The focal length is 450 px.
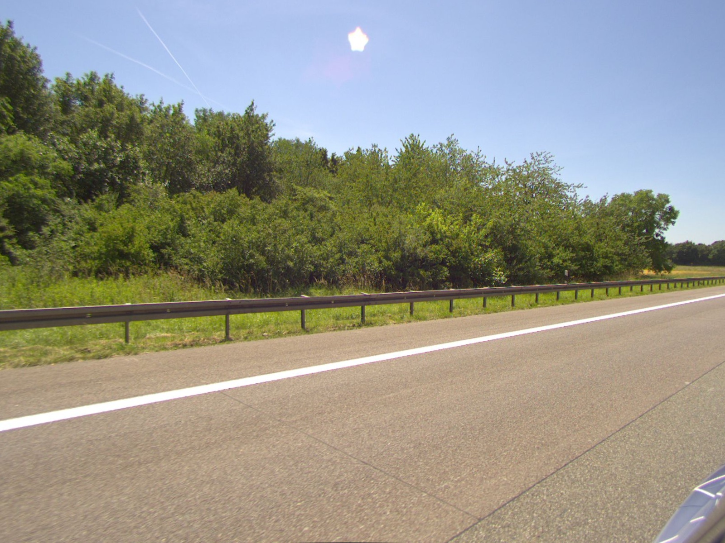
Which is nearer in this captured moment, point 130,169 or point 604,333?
point 604,333

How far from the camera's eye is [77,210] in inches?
694

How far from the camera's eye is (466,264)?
22.0 m

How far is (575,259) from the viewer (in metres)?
33.7

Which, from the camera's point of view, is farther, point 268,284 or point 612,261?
point 612,261

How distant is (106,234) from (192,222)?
4.32 metres

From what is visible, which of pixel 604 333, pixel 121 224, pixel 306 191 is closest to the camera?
pixel 604 333

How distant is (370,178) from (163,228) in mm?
15699

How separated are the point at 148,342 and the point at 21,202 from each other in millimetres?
12698

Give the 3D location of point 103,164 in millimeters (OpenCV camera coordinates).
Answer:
(-12220, -4847, 20801)

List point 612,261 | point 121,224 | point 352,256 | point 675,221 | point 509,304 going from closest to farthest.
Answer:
point 121,224 → point 509,304 → point 352,256 → point 612,261 → point 675,221

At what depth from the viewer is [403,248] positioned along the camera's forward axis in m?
20.2

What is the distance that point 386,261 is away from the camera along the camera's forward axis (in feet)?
62.6

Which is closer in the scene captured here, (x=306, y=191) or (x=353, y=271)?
(x=353, y=271)

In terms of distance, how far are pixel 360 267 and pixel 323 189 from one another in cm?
1427

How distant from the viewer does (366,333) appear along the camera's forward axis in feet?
32.1

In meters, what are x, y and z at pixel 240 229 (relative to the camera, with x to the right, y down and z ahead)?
(-4.43, -1.47, 16.23)

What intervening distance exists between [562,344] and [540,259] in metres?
21.1

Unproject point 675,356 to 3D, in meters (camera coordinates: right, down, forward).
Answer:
(5.18, 1.35, 7.65)

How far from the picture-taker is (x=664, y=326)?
11.3 m

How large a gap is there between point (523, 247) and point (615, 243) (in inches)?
710

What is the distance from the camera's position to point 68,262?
15394 millimetres

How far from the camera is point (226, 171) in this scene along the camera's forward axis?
28094 millimetres
